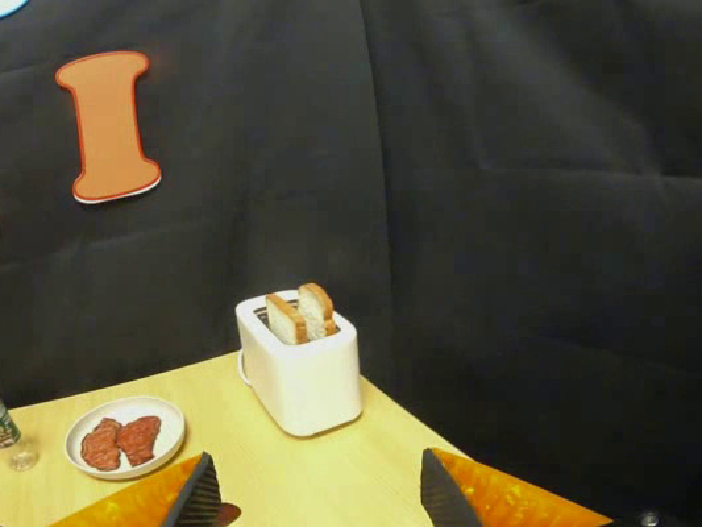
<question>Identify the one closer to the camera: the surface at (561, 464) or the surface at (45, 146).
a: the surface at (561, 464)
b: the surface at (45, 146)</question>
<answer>b</answer>
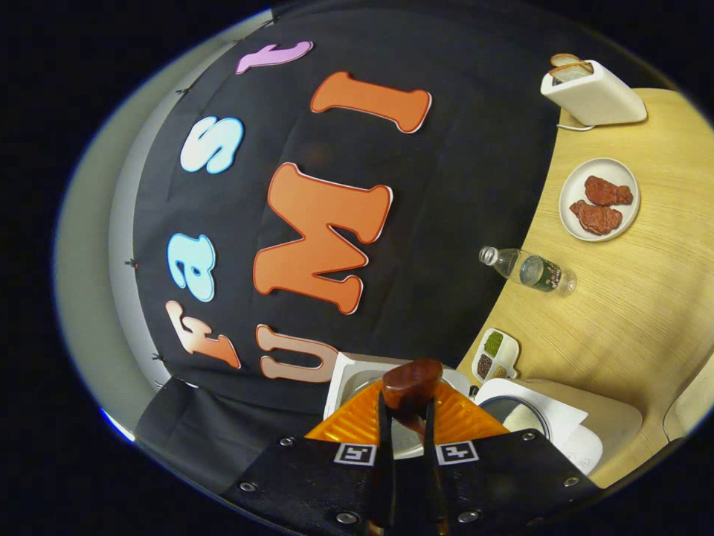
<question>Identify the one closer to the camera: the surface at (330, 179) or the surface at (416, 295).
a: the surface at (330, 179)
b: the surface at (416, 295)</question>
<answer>a</answer>
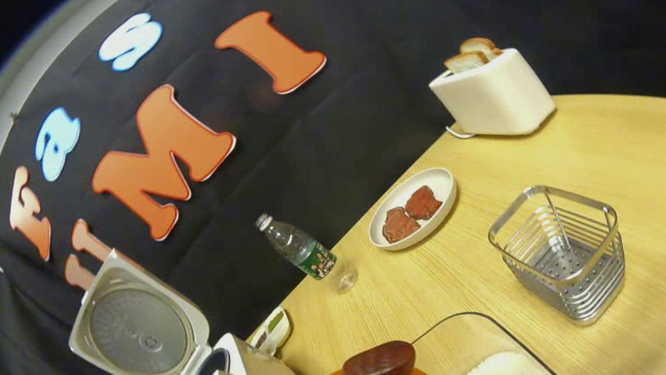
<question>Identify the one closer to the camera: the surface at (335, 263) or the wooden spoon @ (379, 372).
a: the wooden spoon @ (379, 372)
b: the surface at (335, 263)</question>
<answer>a</answer>
